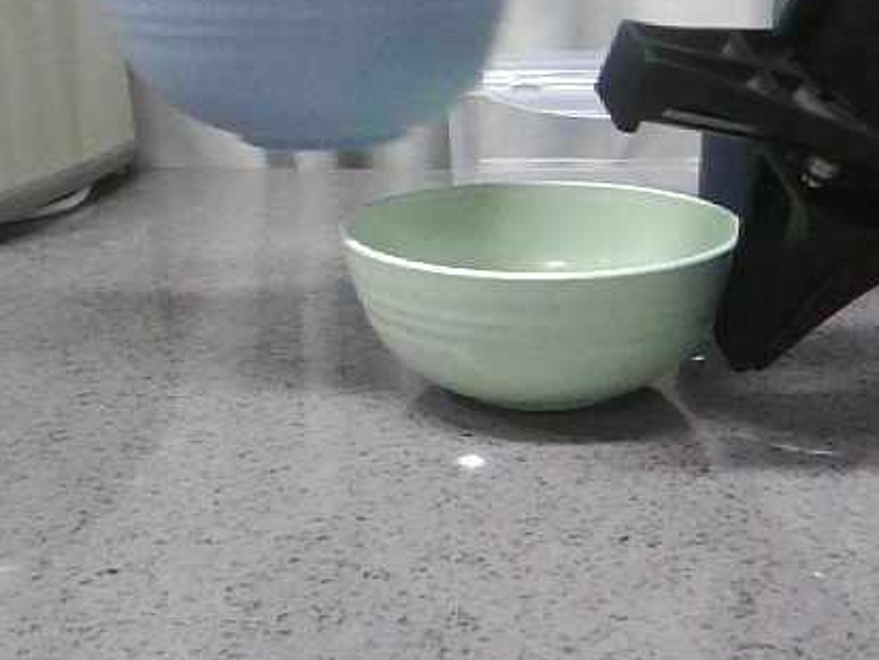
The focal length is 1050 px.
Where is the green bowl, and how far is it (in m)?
(526, 294), 0.291 m
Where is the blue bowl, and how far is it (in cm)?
(286, 50), 29.4 cm
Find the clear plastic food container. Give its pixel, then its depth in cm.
(526, 124), 75.0 cm
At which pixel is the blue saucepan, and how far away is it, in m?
(728, 175), 0.517 m
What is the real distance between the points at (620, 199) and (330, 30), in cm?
14.2
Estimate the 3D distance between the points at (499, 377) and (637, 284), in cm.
5.0
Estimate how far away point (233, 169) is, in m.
0.747
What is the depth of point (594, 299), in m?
0.293
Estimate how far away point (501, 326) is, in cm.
29.8
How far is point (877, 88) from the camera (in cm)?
25.0
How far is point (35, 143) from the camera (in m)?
0.554
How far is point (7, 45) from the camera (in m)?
0.525
